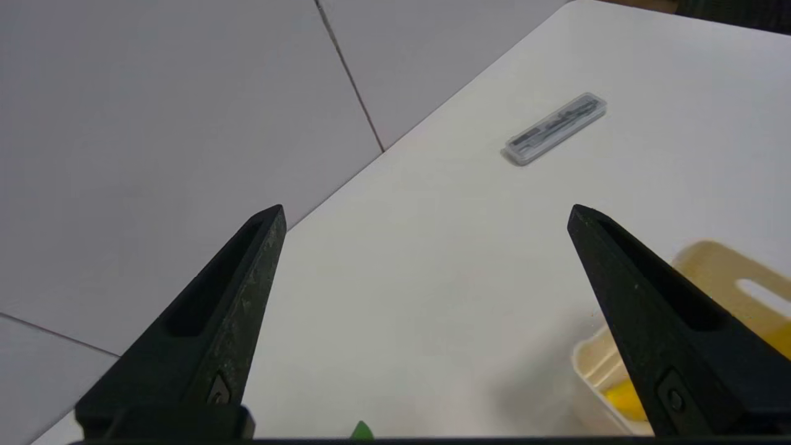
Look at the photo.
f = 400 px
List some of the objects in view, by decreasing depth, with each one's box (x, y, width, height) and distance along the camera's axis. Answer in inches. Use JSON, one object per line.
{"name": "clear plastic case", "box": [505, 93, 102, 73], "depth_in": 18.3}
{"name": "beige plastic basket", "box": [572, 241, 219, 195], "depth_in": 9.1}

